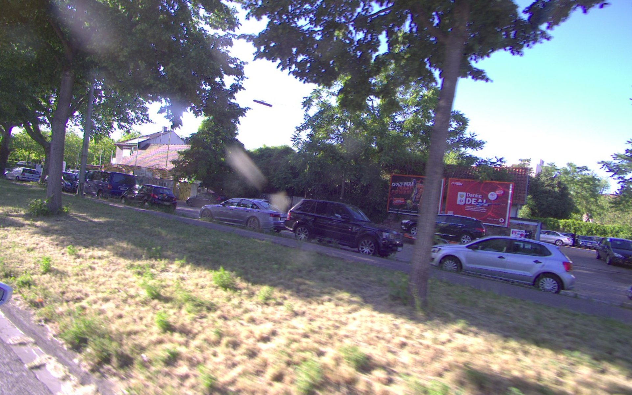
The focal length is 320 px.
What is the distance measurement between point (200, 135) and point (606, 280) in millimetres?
31806

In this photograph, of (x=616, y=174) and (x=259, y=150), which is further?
(x=259, y=150)

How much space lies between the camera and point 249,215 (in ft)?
47.6

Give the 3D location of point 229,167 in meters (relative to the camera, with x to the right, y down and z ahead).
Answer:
(-8.38, -3.62, 31.11)

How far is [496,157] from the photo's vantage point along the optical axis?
22009 millimetres

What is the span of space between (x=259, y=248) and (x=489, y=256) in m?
6.58

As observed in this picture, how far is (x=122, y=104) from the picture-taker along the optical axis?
22.7 metres

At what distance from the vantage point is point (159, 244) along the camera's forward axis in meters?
7.53

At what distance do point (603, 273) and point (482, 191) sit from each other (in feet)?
23.9

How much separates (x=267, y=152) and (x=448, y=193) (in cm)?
1889

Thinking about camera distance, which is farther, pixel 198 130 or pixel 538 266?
pixel 198 130

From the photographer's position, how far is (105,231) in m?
8.23

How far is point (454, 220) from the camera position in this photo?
2170 centimetres

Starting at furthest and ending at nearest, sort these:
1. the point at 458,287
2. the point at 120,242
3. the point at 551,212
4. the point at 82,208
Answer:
1. the point at 551,212
2. the point at 82,208
3. the point at 120,242
4. the point at 458,287

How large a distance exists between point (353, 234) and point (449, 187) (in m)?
13.1

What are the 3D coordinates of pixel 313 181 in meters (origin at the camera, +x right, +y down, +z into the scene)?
(-0.30, -1.74, 23.75)

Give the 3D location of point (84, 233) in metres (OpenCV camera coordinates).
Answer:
(-5.52, 0.61, 7.68)

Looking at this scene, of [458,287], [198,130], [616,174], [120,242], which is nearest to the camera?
[458,287]

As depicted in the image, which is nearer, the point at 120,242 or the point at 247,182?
the point at 120,242

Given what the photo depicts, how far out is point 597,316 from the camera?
6292mm

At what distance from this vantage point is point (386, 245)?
1096 centimetres

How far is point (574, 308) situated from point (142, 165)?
47168 millimetres

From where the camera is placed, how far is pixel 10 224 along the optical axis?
7.57 meters
